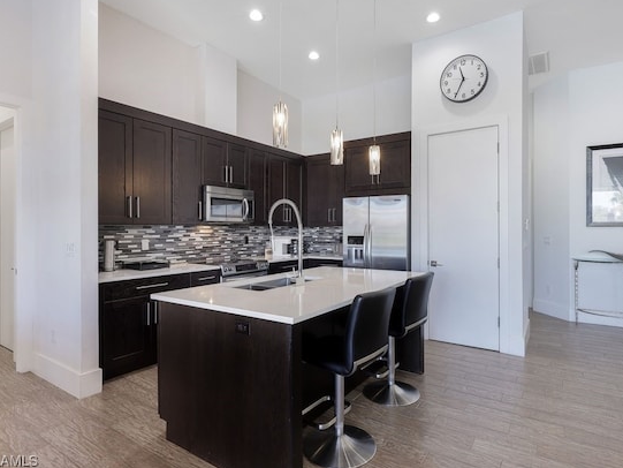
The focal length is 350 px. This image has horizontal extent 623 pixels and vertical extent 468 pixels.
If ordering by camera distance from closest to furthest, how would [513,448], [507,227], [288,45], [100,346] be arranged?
1. [513,448]
2. [100,346]
3. [507,227]
4. [288,45]

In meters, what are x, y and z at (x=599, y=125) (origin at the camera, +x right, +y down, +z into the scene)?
(3.95, -1.50, 4.62)

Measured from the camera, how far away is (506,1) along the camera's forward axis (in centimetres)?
335

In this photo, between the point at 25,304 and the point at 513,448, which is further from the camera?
the point at 25,304

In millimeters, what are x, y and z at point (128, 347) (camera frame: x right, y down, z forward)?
(-1625, 1008, 3219)

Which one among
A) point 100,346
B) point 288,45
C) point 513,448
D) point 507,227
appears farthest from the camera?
point 288,45

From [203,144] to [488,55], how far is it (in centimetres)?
335

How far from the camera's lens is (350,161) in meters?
4.93

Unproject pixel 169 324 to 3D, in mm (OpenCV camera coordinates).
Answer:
(-861, 550, 2192)

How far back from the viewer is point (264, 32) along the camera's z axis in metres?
4.12

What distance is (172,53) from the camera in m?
4.36

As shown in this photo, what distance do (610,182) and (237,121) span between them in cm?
530

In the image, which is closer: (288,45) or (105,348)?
(105,348)

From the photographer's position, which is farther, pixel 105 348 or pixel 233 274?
pixel 233 274

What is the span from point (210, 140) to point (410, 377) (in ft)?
11.1

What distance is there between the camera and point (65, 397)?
2863 mm

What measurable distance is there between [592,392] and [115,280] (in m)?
4.02

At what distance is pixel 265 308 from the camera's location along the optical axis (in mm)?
1802

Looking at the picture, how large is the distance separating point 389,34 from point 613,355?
13.9 feet

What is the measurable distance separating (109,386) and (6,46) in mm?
3119

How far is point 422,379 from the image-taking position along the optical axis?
303cm

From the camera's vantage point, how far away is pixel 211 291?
2.29m

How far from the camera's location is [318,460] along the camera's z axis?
199 centimetres
